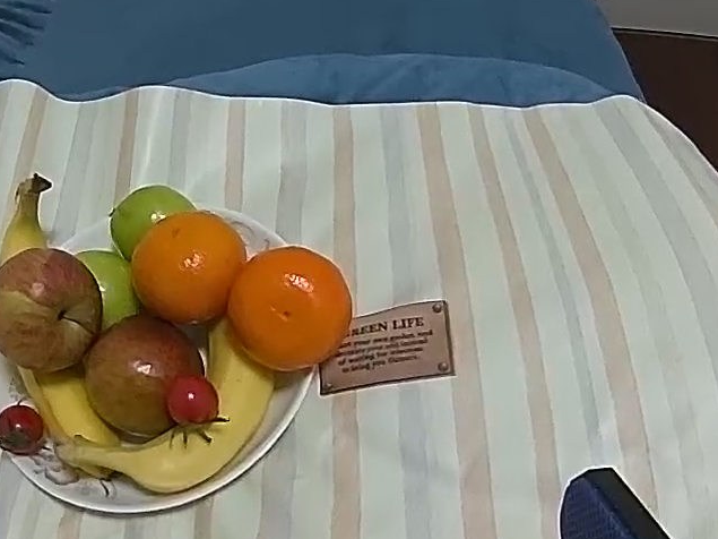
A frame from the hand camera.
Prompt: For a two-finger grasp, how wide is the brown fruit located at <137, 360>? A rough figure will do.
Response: 5 centimeters

